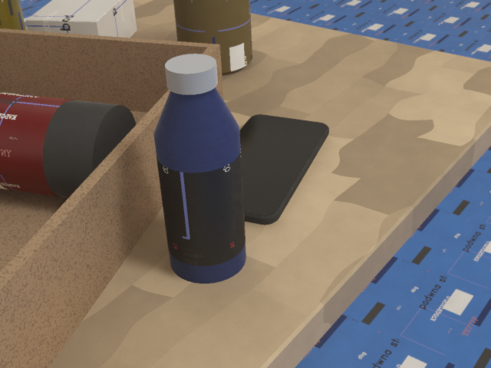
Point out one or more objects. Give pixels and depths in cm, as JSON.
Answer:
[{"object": "phone", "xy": [275, 162], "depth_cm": 57.0}]

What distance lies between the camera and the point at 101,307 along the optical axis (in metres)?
0.442

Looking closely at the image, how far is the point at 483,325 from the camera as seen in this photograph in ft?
4.161

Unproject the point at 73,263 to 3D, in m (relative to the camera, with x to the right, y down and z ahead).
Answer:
(-0.103, 0.048, 0.413)

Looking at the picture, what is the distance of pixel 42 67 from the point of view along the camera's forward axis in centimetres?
68.0

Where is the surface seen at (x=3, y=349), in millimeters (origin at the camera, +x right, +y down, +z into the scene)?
(-124, 85, 355)

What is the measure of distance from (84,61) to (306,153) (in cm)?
23.9

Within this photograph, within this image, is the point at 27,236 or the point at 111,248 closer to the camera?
the point at 111,248

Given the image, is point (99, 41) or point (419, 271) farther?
point (419, 271)

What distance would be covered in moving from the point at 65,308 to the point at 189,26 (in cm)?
39.1

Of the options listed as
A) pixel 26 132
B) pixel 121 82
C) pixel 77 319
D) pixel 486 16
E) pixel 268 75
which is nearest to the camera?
pixel 77 319

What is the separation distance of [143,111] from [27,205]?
0.173 m

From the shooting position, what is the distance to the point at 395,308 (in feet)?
4.316

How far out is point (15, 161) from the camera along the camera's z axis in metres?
0.509

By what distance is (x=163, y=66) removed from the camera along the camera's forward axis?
638 mm

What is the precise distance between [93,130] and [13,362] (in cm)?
18.5

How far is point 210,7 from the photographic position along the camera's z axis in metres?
0.699

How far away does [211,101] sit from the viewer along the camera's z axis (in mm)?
404
